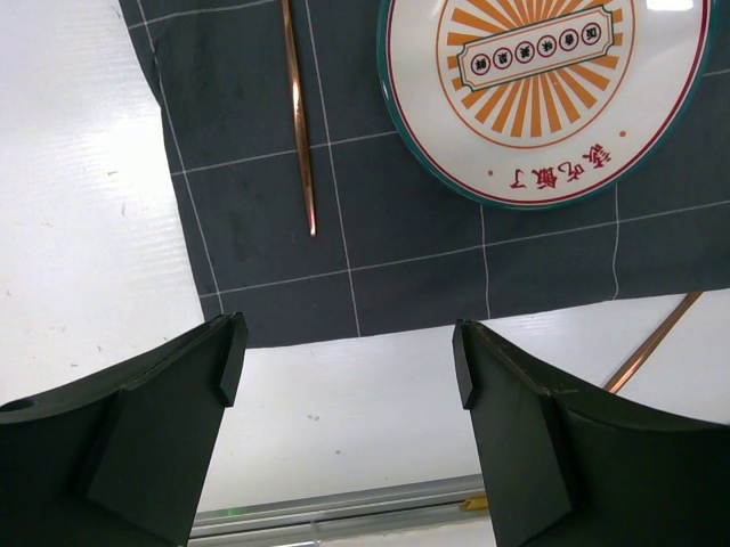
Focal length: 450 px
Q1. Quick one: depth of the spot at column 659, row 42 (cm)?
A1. 27.3

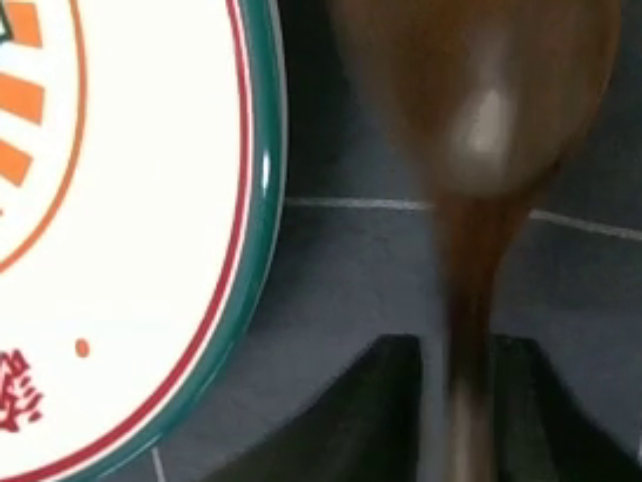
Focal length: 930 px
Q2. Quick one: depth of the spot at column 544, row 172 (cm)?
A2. 12.0

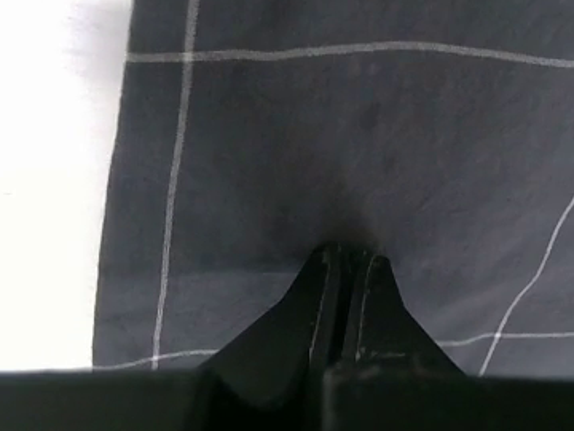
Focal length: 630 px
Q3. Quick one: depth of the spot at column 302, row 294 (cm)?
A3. 11.4

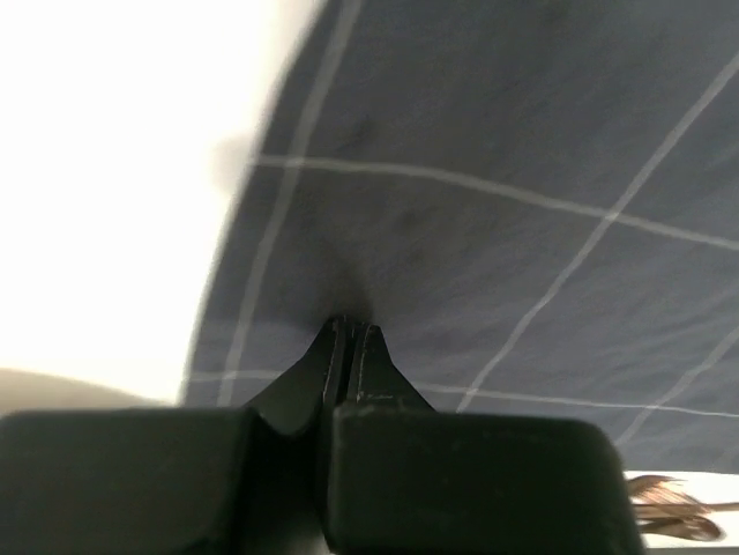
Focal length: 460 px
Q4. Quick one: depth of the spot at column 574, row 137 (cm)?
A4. 11.2

